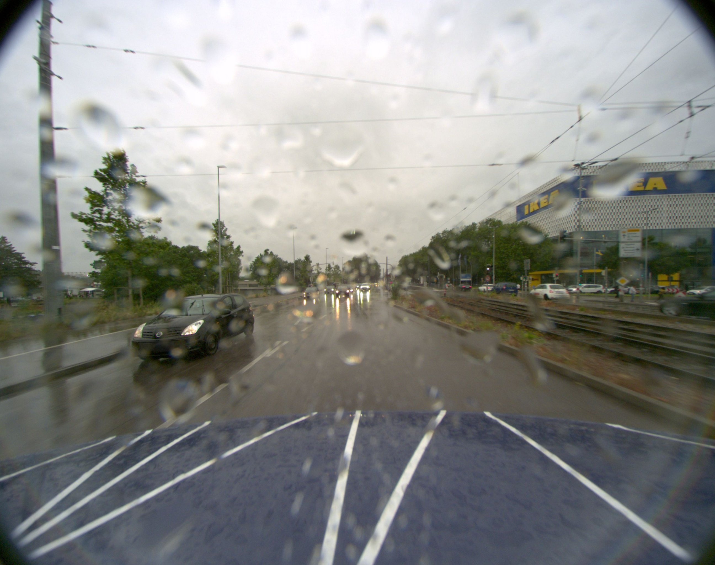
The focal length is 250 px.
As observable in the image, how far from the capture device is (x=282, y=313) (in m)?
15.3

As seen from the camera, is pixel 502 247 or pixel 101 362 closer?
pixel 101 362

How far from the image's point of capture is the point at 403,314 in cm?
1325

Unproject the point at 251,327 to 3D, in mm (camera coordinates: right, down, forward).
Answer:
(-3607, 1404, 8448)

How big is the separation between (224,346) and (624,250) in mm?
29485

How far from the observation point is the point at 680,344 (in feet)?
23.4

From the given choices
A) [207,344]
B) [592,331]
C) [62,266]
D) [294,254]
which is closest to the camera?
[207,344]

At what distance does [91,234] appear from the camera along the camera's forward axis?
12679 millimetres

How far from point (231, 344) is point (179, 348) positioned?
170 cm

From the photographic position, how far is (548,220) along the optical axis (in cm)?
7593

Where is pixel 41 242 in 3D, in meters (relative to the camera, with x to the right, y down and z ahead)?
(-11.67, -1.59, 9.24)

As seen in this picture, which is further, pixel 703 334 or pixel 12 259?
pixel 12 259

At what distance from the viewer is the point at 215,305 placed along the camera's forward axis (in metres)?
7.13

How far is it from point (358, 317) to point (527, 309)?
12.1 meters

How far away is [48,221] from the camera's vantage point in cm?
934

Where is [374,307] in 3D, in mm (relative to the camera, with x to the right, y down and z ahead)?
(1073, 1501, 17204)

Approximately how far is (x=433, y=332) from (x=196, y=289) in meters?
19.3

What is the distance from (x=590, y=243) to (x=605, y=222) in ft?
204

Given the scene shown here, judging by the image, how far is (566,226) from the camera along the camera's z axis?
68.6 m

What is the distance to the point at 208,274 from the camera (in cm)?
6359

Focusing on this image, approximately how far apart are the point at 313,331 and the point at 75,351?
21.3 ft

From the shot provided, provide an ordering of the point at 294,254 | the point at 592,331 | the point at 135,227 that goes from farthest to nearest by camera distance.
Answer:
1. the point at 294,254
2. the point at 135,227
3. the point at 592,331
